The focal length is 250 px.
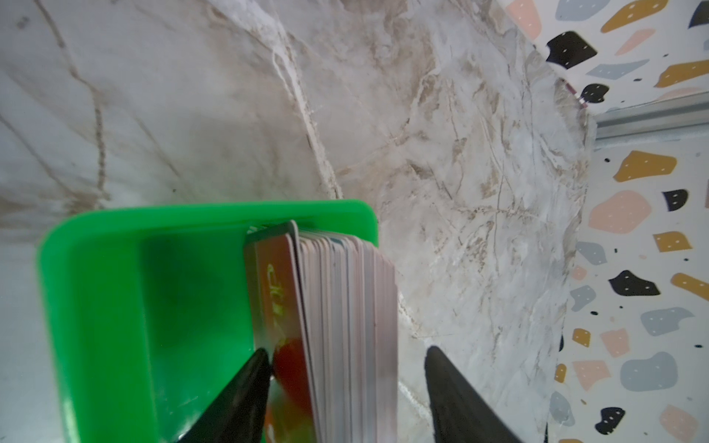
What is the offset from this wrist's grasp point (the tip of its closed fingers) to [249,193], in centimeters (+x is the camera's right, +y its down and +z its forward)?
(-4.7, -6.2, 1.9)

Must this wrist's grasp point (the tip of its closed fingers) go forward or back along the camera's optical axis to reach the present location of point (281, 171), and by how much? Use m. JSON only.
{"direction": "forward", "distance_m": 0.027}

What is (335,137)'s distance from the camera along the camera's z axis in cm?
13.6

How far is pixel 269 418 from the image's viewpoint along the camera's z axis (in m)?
0.095

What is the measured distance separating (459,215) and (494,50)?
0.130 metres

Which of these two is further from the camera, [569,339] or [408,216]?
[569,339]

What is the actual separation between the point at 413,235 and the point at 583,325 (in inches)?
14.96

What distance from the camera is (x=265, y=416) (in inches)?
3.84

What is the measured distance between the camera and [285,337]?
7.8 centimetres

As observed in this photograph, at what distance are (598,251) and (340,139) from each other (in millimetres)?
442

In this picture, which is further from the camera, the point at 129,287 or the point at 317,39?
the point at 317,39

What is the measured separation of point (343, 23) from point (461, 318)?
21.4 centimetres

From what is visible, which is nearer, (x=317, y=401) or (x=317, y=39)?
(x=317, y=401)

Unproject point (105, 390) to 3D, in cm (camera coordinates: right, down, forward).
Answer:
(-8.6, 5.6, 8.7)

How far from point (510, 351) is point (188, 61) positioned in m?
0.335

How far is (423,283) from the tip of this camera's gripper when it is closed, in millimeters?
101

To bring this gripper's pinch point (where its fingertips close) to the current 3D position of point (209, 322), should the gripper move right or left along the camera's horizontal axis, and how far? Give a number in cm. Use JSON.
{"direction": "left", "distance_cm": 6.1}

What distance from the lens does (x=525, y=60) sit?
9.00 inches

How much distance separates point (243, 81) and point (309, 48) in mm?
38

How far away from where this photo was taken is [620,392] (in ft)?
1.065

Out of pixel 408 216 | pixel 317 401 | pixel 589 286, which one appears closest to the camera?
pixel 317 401

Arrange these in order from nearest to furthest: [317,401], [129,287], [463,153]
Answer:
[317,401], [129,287], [463,153]

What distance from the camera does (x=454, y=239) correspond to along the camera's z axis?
0.195 m

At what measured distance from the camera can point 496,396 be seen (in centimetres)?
24.8

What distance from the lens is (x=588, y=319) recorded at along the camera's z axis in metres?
0.360

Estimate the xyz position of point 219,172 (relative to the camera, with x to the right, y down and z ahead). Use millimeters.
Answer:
(-57, -19, 108)

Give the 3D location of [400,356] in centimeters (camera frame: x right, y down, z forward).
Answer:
(3.6, 8.9, 17.4)
